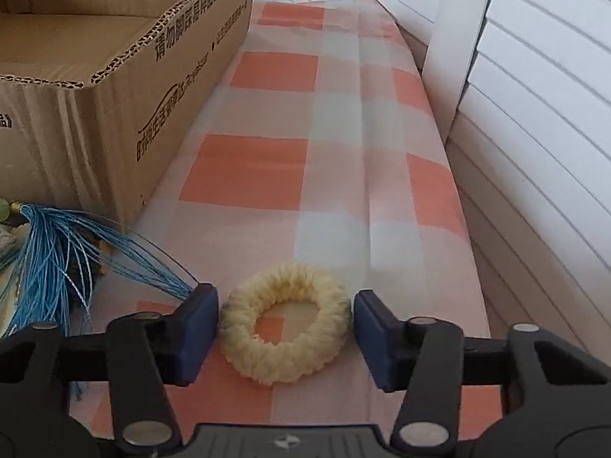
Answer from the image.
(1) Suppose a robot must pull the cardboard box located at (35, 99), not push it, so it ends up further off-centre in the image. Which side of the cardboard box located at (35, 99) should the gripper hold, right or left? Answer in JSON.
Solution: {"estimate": "left"}
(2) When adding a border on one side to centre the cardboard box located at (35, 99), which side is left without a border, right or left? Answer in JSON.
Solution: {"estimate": "right"}
